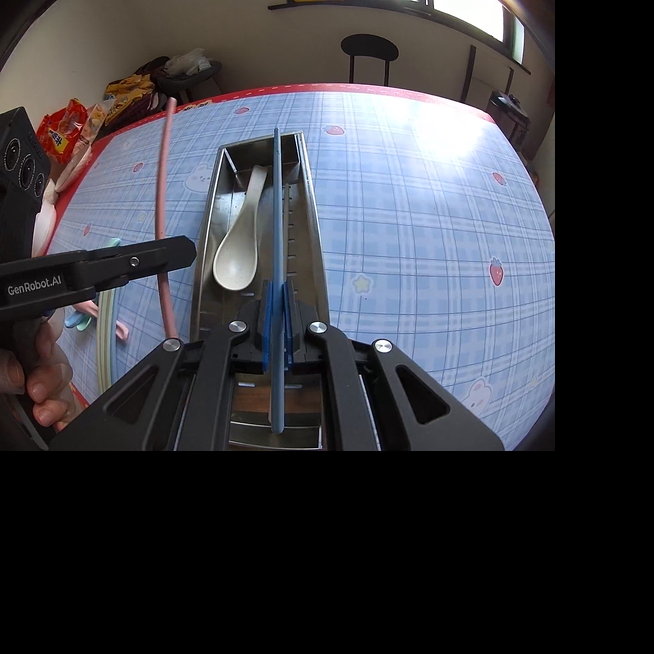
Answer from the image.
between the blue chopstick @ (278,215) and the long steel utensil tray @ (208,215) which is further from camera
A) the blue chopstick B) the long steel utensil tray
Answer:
B
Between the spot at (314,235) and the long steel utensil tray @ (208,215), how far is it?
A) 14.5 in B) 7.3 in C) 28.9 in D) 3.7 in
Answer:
D
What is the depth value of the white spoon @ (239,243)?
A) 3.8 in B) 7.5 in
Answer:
B
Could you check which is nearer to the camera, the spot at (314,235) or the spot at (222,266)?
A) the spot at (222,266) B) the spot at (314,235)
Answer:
B
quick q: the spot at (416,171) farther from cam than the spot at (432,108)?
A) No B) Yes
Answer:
A
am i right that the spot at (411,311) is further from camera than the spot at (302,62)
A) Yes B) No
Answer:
B
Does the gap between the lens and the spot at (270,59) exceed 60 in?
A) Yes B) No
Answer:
B
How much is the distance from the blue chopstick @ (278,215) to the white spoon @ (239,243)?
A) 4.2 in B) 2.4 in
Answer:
B
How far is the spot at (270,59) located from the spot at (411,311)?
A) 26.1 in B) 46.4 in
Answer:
B
